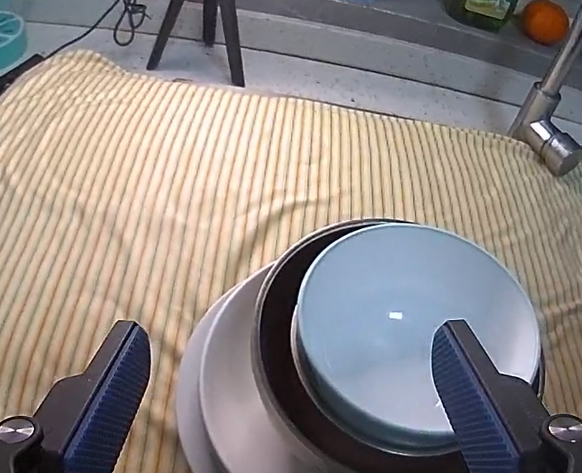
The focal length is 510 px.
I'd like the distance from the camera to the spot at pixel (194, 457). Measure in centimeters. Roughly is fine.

approx. 25 cm

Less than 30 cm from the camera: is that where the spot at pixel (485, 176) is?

no

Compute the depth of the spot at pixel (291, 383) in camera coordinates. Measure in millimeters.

approx. 206 mm

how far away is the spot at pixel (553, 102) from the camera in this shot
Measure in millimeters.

approx. 488 mm

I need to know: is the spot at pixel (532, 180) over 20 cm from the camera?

yes

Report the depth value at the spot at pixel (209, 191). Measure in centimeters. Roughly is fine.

approx. 40 cm

